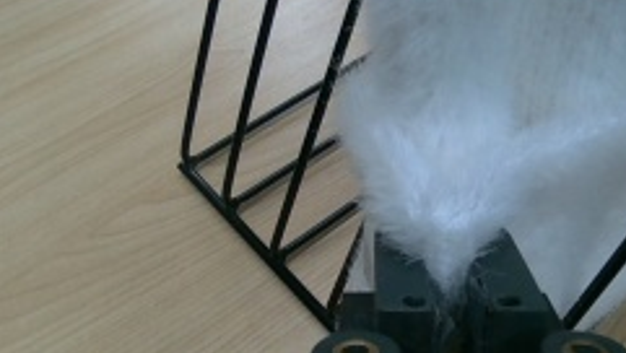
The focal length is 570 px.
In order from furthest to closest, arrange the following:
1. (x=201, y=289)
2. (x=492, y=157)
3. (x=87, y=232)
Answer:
(x=87, y=232) > (x=201, y=289) > (x=492, y=157)

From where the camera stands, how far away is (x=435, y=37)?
97mm

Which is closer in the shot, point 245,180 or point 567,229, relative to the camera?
point 567,229

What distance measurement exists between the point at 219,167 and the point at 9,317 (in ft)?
0.310

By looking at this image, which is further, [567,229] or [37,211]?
[37,211]

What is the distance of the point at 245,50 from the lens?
295 millimetres

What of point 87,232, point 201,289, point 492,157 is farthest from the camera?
point 87,232

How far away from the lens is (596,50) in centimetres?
9.8

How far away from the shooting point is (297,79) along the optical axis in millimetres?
278

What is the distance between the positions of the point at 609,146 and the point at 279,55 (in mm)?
211

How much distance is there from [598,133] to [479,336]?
4.7 centimetres

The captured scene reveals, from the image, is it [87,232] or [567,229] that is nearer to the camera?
[567,229]

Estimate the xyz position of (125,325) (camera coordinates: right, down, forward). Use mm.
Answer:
(-65, 53, 202)

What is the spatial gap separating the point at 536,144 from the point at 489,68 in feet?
0.052

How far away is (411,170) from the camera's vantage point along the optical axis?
0.095 metres

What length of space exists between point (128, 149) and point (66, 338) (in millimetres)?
88

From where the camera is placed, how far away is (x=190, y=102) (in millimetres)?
228

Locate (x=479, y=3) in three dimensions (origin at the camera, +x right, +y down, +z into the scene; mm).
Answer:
(28, -29, 96)

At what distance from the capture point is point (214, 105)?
0.889 feet

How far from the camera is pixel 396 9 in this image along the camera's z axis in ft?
0.316

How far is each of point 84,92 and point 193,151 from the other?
70mm

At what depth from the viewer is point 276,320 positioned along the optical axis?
198 millimetres

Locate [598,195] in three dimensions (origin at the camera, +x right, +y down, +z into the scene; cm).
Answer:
(5.6, 0.4, 10.4)
